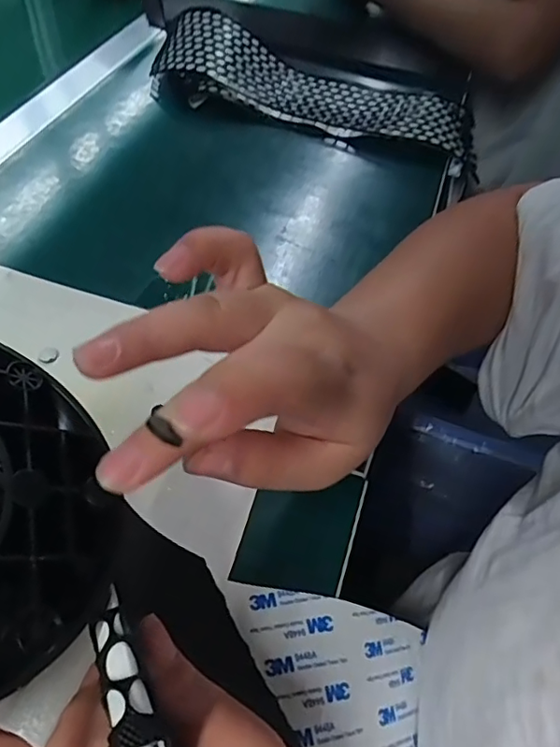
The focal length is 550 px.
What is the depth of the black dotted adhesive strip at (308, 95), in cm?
54.0
